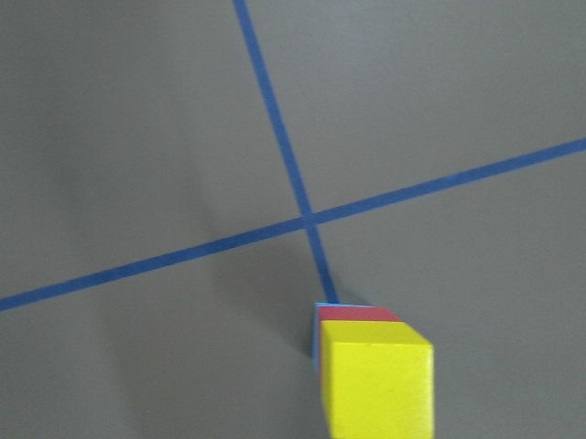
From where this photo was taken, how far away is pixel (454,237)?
36.6 cm
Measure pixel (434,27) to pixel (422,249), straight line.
19.3 cm
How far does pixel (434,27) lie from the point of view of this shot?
36.9 cm
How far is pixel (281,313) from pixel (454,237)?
16.2 cm
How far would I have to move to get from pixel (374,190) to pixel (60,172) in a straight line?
27.1 cm
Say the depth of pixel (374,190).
36.6 cm
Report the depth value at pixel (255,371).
36.4 cm
